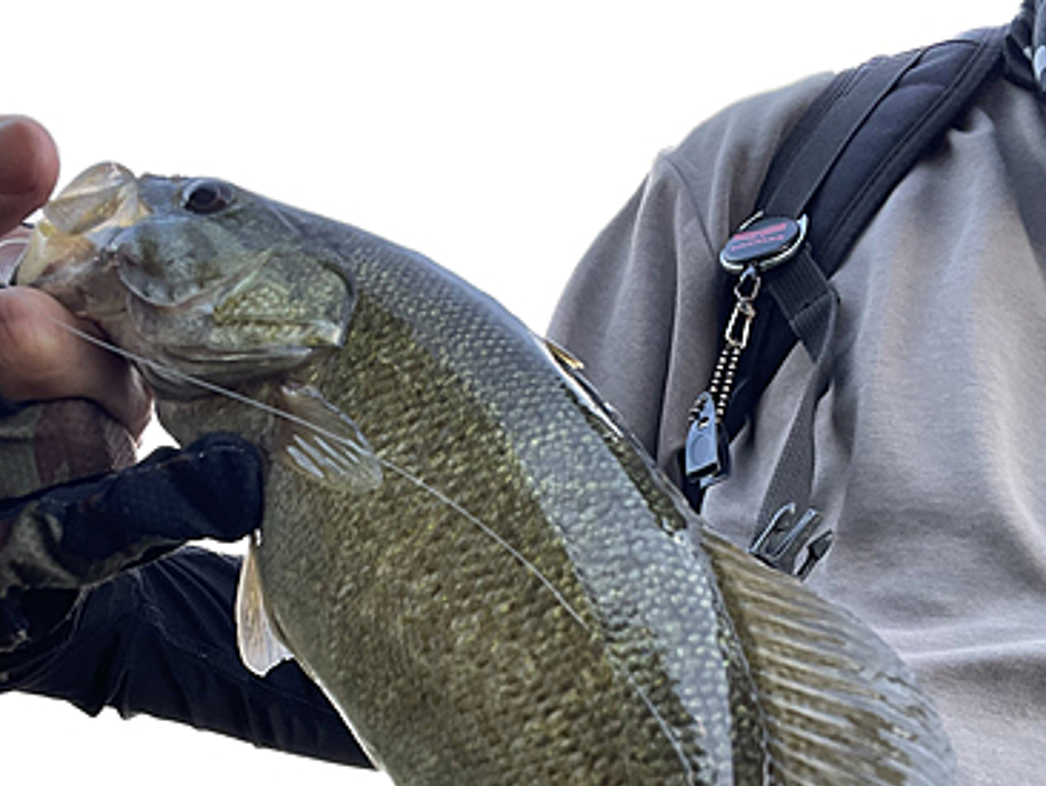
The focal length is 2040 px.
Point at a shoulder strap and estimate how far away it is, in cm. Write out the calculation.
Location: (835, 218)
Opposite edges: (698, 493), (915, 52)
Size in pixels = sqrt((915 - 698)^2 + (493 - 52)^2) = 491 px
Actual size ≈ 22.0 cm
Distance = focal length * actual size / size in pixels = 2040 * 22.0 / 491 = 91.4 cm
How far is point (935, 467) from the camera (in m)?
0.82
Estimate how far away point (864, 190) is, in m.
0.91
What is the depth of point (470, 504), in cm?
64.9
